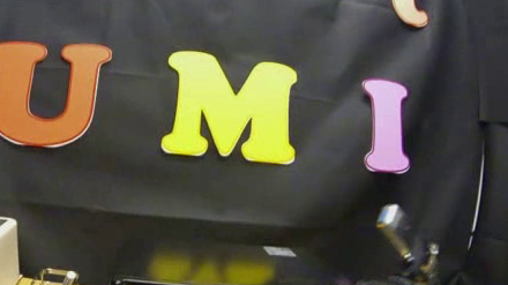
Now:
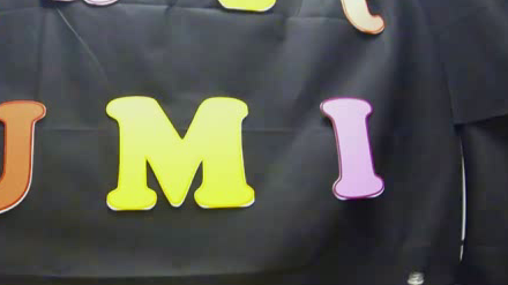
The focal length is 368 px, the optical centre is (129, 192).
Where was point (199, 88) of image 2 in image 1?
[254, 52]
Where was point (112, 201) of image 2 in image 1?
[166, 144]
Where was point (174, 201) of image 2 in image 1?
[223, 151]
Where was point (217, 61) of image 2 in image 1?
[273, 30]
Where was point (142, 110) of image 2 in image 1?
[201, 64]
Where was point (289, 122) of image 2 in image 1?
[332, 95]
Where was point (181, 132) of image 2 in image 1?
[236, 89]
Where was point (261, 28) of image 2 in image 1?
[315, 6]
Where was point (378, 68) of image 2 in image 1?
[417, 58]
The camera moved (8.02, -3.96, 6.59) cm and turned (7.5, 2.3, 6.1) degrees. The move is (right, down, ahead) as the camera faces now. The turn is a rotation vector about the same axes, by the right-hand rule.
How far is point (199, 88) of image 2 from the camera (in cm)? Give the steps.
Match in image 1: (254, 52)
Lens distortion: too large to triangulate
Estimated depth ~ 80.6 cm
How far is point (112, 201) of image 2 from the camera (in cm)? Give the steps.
Match in image 1: (166, 144)
Lens distortion: too large to triangulate
Estimated depth ~ 77.4 cm
